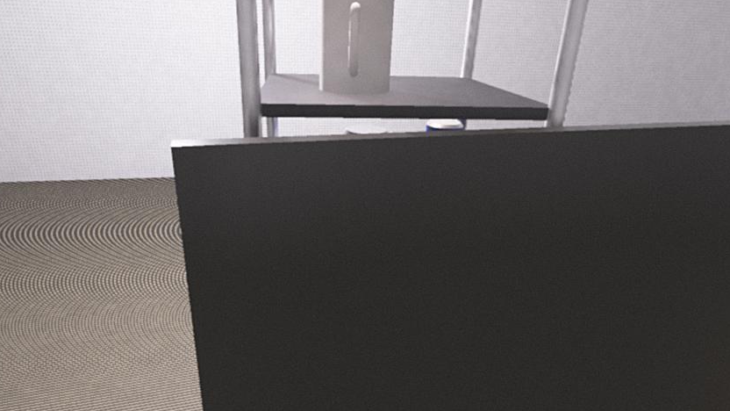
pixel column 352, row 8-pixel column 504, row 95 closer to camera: Pixel column 352, row 8
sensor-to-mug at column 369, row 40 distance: 0.494 m
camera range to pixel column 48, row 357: 1.510 m
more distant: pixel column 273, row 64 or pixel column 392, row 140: Pixel column 273, row 64
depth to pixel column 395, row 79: 0.672 m
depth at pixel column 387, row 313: 0.469 m
